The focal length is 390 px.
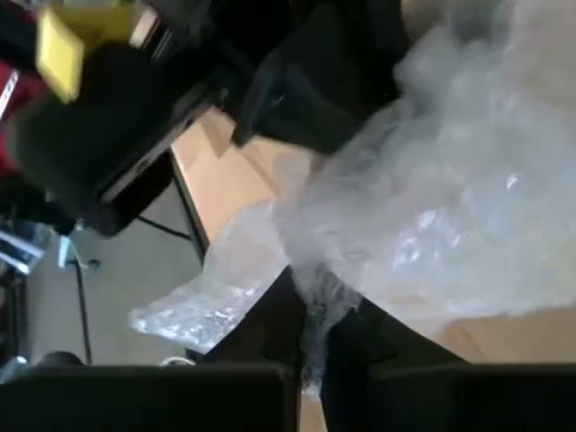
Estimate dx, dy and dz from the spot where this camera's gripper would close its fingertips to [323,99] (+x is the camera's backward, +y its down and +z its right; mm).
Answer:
(-14, -56, 6)

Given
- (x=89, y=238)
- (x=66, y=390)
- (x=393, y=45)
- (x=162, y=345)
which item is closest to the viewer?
(x=66, y=390)

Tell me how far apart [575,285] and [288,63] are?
15.7 cm

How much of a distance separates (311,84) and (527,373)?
0.10m

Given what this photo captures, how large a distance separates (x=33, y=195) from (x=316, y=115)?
591 mm

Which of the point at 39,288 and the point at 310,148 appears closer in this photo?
the point at 310,148

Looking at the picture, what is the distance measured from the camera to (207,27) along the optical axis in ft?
0.38

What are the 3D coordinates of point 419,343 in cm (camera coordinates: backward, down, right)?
(-6.5, 2.1, 2.1)

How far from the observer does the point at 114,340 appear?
6.324 feet

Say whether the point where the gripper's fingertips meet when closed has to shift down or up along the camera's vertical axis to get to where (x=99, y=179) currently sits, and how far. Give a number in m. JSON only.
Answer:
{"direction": "up", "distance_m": 0.029}

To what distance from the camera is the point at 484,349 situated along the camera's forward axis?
0.20m

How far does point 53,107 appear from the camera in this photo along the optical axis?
96mm

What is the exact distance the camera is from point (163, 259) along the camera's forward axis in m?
1.78

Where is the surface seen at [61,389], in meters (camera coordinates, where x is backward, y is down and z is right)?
(-0.033, 0.015, -0.020)

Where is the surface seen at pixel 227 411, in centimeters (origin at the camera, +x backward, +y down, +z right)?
(-3.4, 1.7, -0.5)

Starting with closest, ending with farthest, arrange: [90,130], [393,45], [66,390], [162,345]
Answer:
[66,390] → [90,130] → [393,45] → [162,345]

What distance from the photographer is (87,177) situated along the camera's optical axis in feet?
0.32

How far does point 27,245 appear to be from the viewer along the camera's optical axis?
2009mm

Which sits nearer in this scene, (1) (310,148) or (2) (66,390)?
(2) (66,390)

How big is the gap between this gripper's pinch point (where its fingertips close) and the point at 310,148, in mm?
63

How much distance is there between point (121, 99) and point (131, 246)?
6.852 ft

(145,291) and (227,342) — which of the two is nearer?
(227,342)

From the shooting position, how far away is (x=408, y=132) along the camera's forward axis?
143 millimetres

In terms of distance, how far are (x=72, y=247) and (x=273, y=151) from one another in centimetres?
267.4

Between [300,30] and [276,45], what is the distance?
1.2cm

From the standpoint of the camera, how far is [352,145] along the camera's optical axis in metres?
0.14

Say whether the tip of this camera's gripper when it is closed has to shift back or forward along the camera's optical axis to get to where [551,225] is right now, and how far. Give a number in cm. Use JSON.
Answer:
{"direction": "forward", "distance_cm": 5.8}
